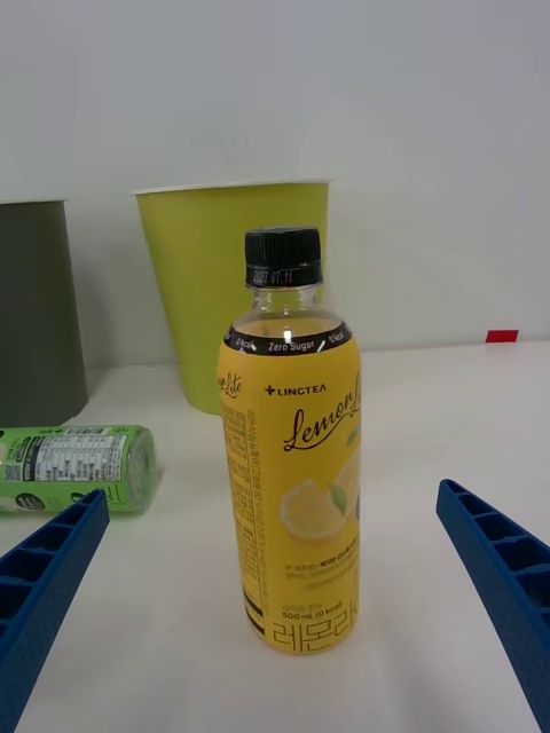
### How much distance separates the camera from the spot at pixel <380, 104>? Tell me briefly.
Roughly 52.5 cm.

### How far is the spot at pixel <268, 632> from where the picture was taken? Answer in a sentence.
It's 22.7 cm away.

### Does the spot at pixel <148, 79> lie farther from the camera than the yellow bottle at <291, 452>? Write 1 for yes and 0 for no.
1

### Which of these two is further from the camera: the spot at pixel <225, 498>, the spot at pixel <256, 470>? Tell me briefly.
Looks like the spot at pixel <225, 498>.

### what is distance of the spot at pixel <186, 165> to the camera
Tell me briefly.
About 54.6 cm.

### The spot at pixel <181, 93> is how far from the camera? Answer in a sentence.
It's roughly 51.7 cm from the lens.

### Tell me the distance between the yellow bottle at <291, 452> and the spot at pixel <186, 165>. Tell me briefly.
About 47.5 cm, straight-line.

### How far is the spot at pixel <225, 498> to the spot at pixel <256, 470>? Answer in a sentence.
I'd say 17.7 cm.

